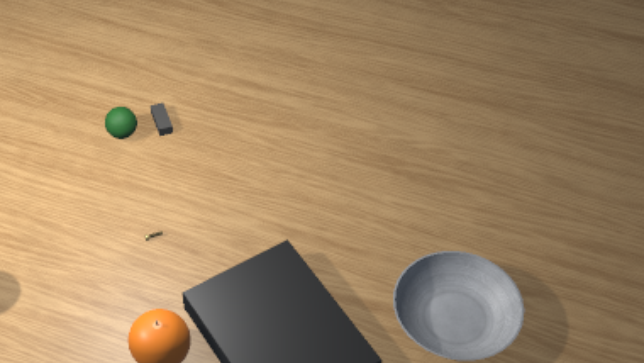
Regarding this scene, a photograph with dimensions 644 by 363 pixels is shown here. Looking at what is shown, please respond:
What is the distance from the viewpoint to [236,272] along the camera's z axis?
143.0 centimetres

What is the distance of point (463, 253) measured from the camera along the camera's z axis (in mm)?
1472

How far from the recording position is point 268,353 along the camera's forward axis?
135.4 cm

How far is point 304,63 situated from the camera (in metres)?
1.75

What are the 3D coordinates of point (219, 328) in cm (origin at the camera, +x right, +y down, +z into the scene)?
(-13.3, 19.1, 137.4)

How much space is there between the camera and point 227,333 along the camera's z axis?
1369mm

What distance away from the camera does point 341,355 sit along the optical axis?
4.455 feet

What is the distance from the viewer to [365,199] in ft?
5.16

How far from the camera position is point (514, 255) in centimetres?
152.1

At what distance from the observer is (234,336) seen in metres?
1.37
